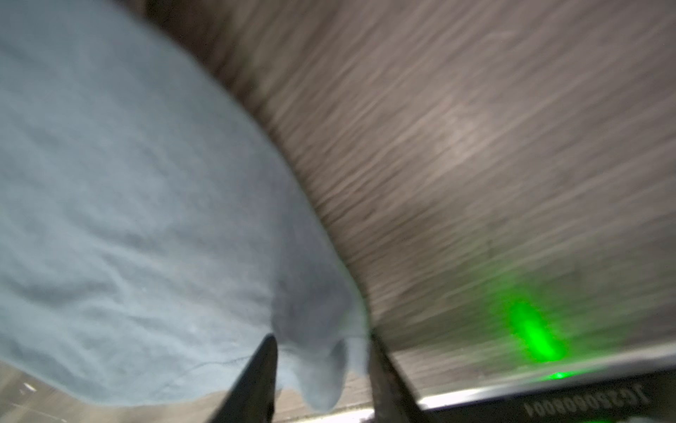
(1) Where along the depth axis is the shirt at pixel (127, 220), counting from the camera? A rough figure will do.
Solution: 7 centimeters or so.
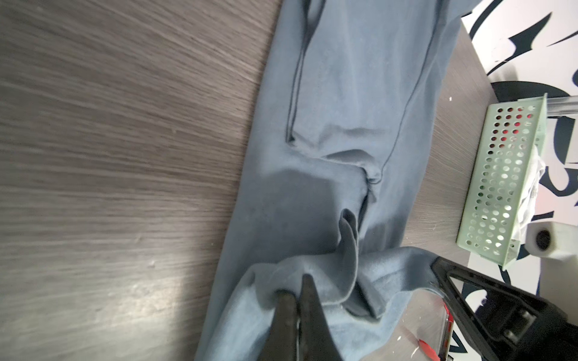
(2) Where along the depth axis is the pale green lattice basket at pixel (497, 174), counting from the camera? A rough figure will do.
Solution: 42 centimeters or so.
